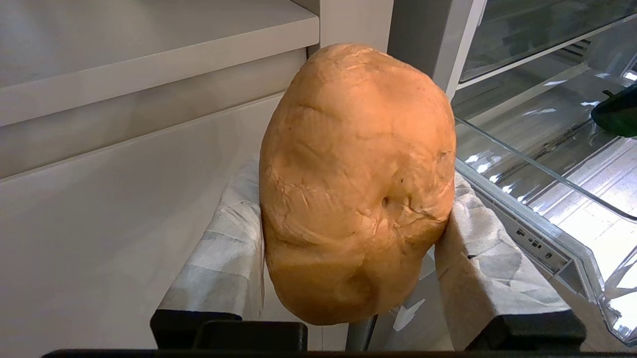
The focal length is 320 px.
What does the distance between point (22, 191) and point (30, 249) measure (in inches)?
1.81

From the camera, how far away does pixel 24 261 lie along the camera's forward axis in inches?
8.37

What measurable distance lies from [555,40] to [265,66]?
44.5 cm

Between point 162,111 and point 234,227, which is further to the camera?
point 162,111

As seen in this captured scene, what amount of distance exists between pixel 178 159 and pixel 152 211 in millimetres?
47

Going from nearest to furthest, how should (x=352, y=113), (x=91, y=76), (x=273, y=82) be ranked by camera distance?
1. (x=352, y=113)
2. (x=91, y=76)
3. (x=273, y=82)

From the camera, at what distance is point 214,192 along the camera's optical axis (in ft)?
0.87

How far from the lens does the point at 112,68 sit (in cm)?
17.9

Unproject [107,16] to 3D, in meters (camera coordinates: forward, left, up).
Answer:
(0.208, 0.137, 0.109)

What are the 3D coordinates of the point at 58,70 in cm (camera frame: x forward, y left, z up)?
(17.1, 13.9, 6.0)

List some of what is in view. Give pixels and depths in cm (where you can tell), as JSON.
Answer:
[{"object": "orange-tan lumpy bread", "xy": [356, 184], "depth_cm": 10.2}, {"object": "fridge drawer", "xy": [572, 199]}]

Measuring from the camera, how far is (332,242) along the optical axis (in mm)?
108

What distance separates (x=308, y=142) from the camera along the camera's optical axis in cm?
10.3

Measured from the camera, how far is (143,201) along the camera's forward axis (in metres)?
0.24

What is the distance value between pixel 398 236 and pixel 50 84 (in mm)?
192

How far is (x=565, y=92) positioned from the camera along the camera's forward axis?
598 mm

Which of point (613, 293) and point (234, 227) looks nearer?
point (234, 227)

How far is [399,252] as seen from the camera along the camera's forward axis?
0.379 ft
